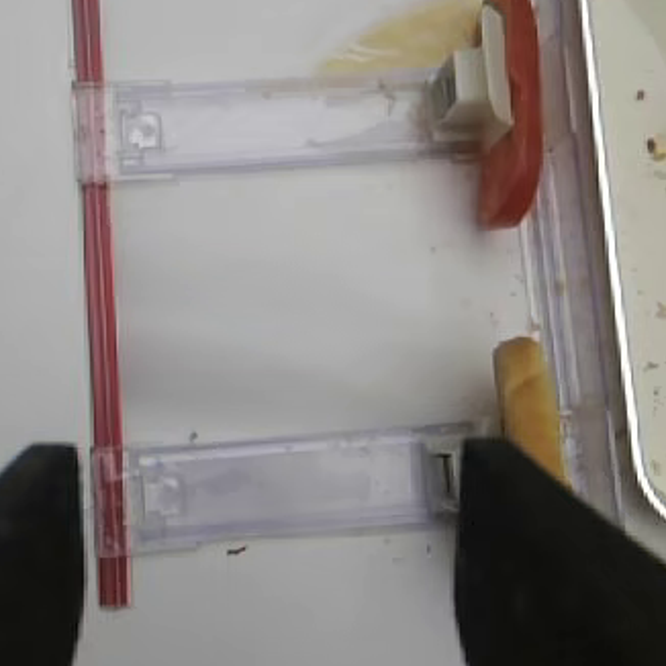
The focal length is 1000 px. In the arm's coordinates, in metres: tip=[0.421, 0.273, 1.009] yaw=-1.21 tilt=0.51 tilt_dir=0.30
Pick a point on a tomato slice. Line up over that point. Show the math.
Tomato slice: at (513, 164)
Where the gripper would land: (237, 446)
Error right in the image ≈ 0.092 m
Error up in the image ≈ 0.093 m
Image right, in the arm's axes = (cos(yaw), sin(yaw)) = (cos(-1.21), sin(-1.21)) = (0.353, -0.936)
Image up, in the arm's axes = (-sin(yaw), cos(yaw)) = (0.936, 0.353)
Move = error right * image right + error up * image up = 0.092 * (0.353, -0.936) + 0.093 * (0.936, 0.353) = (0.120, -0.053) m
Target = tip + move = (0.421, 0.273) + (0.120, -0.053) = (0.541, 0.220) m
Distance to move = sqrt(0.120^2 + (-0.053)^2) = 0.131 m
Already lined up (within 0.02 m)? 0.131 >= 0.02, so no
